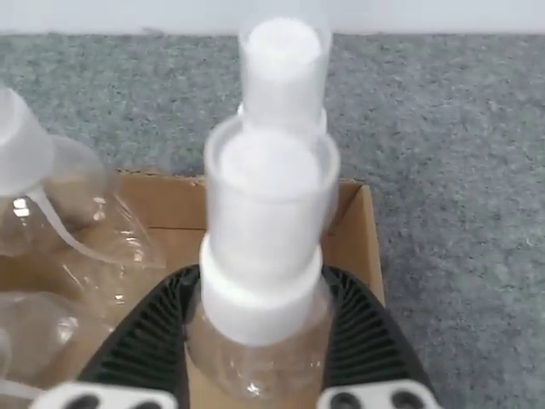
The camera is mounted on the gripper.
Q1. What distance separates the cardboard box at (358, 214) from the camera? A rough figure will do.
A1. 8 inches.

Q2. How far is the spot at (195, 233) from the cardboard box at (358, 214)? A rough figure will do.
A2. 4 inches.

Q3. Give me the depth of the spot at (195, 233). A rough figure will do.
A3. 9 inches.

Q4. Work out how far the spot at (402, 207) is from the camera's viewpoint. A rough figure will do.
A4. 10 inches.

